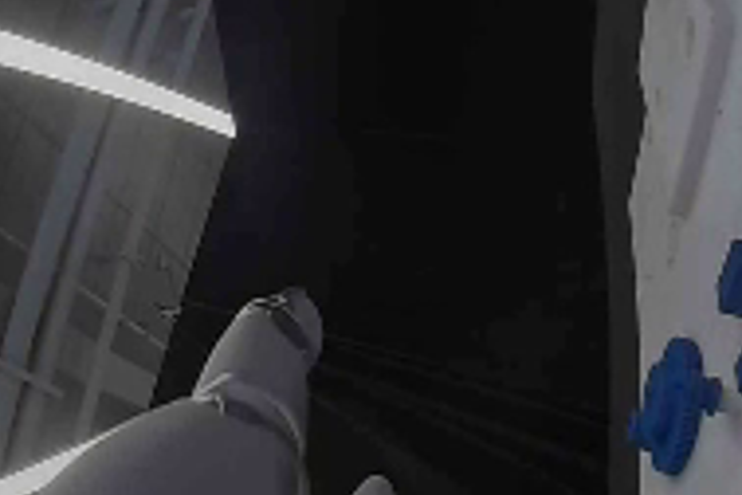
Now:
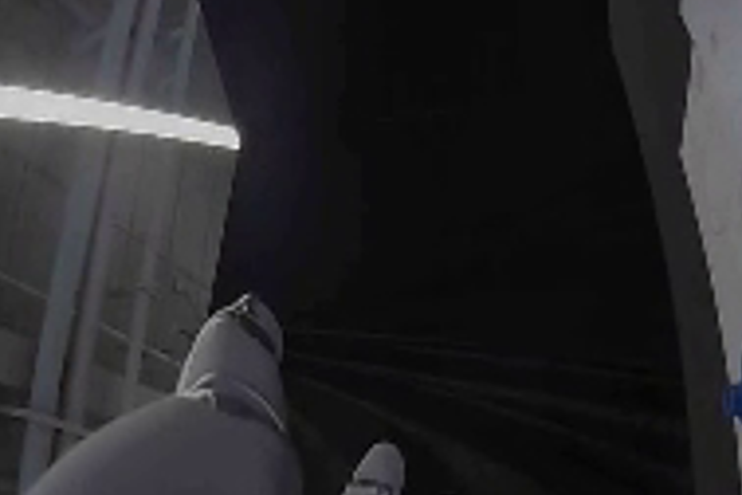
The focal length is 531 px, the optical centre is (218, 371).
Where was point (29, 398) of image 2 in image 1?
[1, 347]
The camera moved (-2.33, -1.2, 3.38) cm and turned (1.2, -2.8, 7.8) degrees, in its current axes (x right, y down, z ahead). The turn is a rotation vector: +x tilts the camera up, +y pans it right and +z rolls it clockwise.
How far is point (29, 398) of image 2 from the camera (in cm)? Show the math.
Match in image 1: (1, 347)
Lens distortion: too large to triangulate
Estimated depth ~ 296.7 cm
